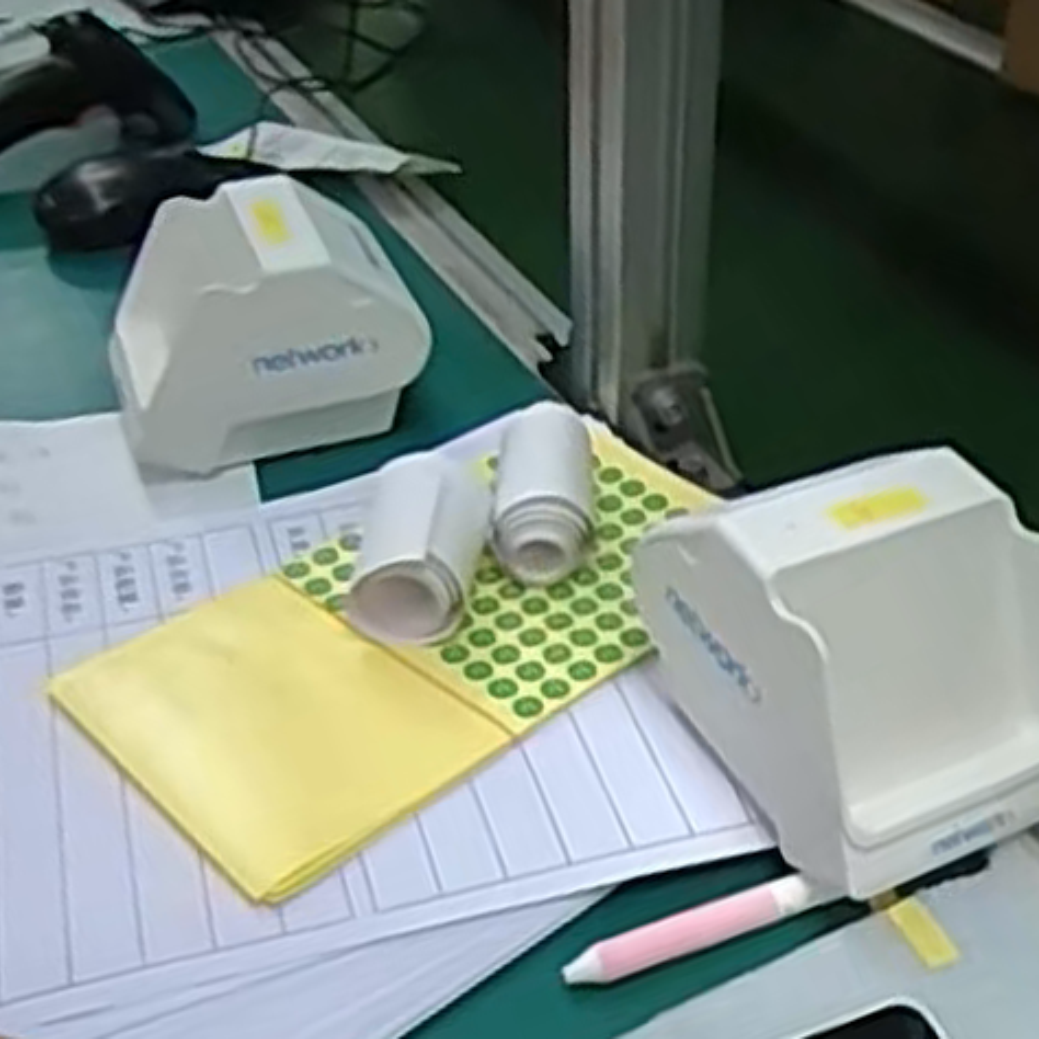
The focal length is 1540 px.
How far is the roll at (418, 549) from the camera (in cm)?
53.3
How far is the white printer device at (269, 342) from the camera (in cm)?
64.6
